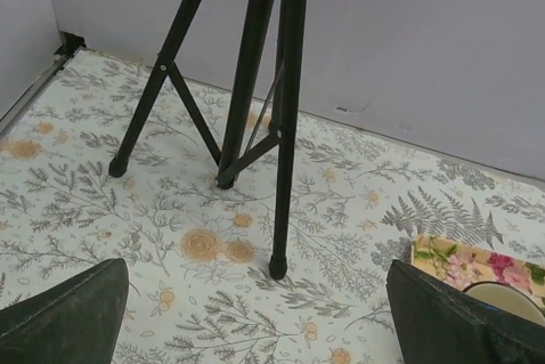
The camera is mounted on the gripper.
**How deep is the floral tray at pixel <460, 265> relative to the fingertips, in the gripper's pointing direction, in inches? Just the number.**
7.8

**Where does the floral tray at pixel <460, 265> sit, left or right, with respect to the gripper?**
right

